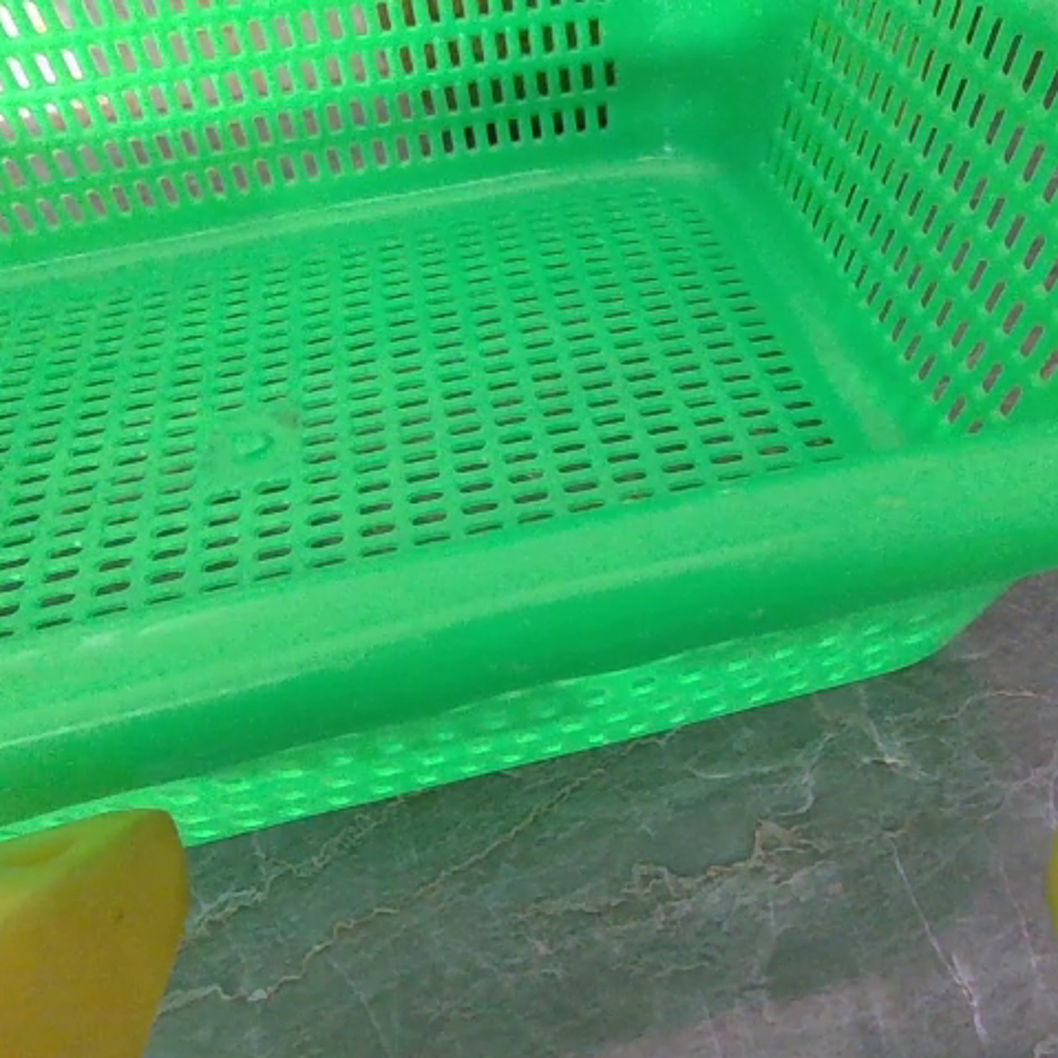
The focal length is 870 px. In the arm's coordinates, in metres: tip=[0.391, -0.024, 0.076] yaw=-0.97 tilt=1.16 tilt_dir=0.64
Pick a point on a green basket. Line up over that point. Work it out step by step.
Green basket: pixel (562, 555)
Where the gripper would land: (615, 847)
Offset right in the picture ~ -0.002 m
Offset up in the picture ~ 0.010 m
Picture right, in the arm's axes = (cos(yaw), sin(yaw)) = (cos(-0.97), sin(-0.97)) = (0.565, -0.825)
Picture up, in the arm's axes = (-sin(yaw), cos(yaw)) = (0.825, 0.565)
Move = offset right * picture right + offset up * picture up = -0.002 * (0.565, -0.825) + 0.010 * (0.825, 0.565) = (0.007, 0.007) m
Target = tip + move = (0.391, -0.024) + (0.007, 0.007) = (0.398, -0.017) m
Distance to move = sqrt(0.007**2 + 0.007**2) = 0.010 m
Lined up before the move (within 0.02 m)? 0.010 < 0.02, so yes
